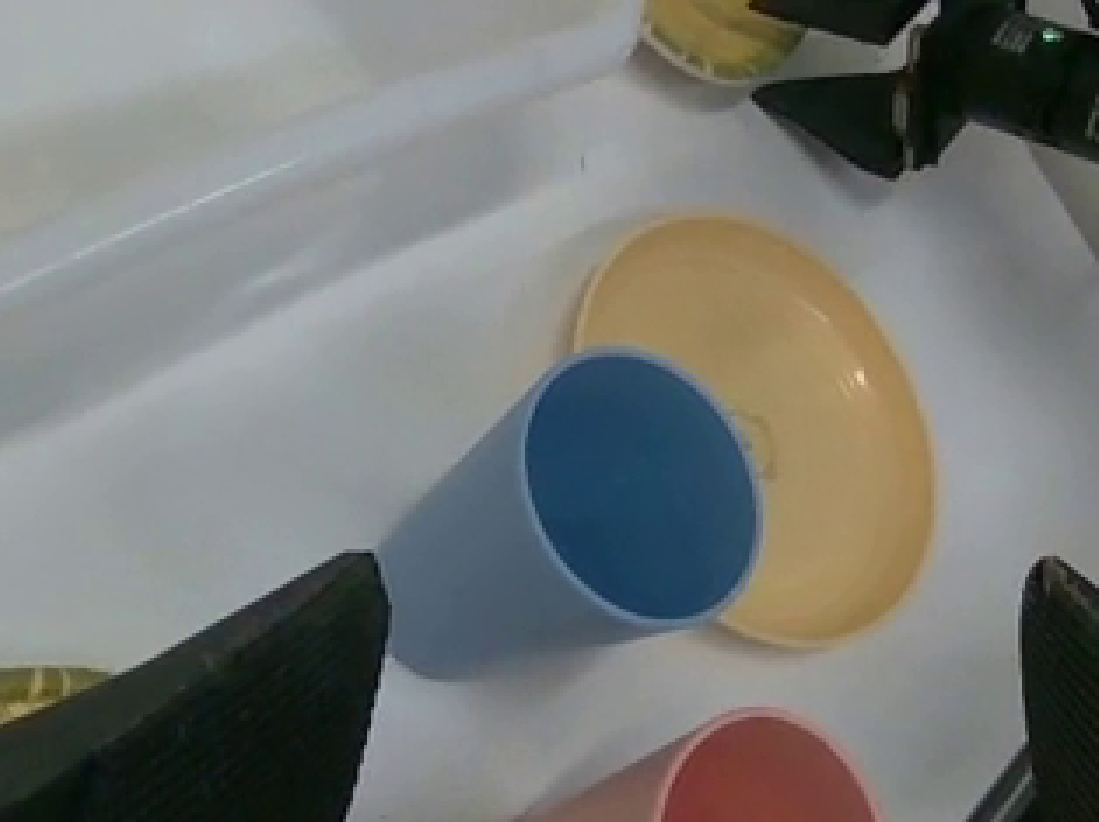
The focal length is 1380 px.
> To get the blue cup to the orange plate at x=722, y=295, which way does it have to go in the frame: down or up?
up
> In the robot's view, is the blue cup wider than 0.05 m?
yes
